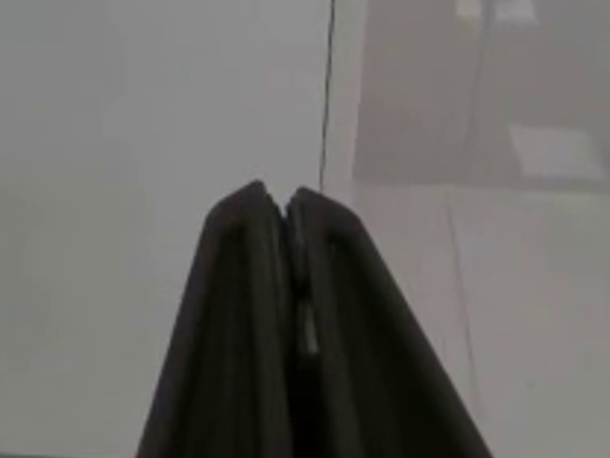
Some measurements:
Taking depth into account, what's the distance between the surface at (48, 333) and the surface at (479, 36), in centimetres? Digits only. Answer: 71.4
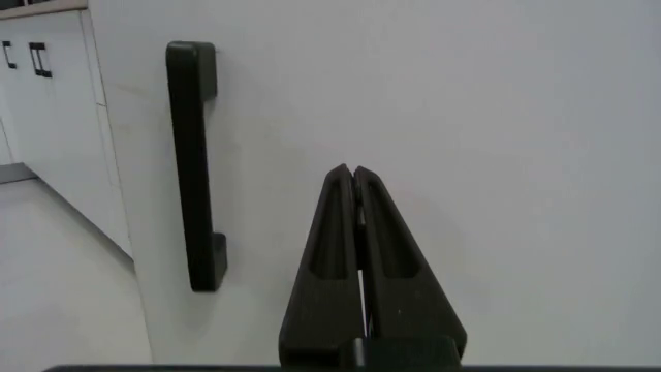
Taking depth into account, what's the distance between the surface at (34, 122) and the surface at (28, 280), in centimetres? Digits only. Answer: 66.5
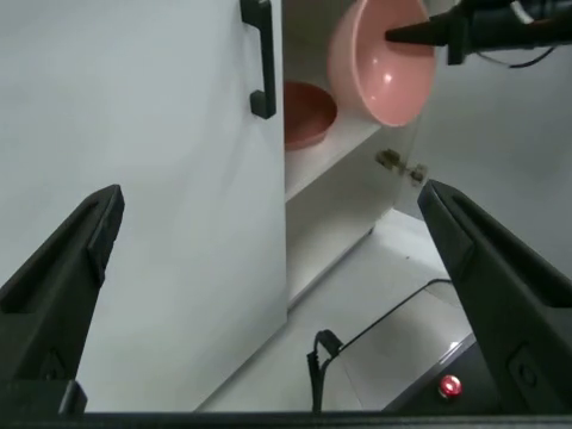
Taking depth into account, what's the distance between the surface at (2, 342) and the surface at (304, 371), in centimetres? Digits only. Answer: 75.2
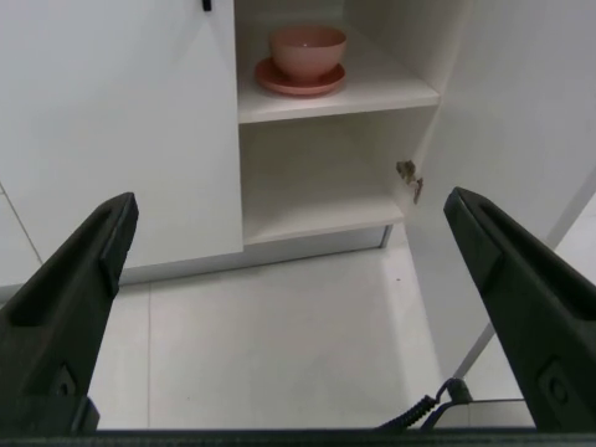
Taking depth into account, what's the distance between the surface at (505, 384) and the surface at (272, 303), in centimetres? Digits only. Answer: 47.2
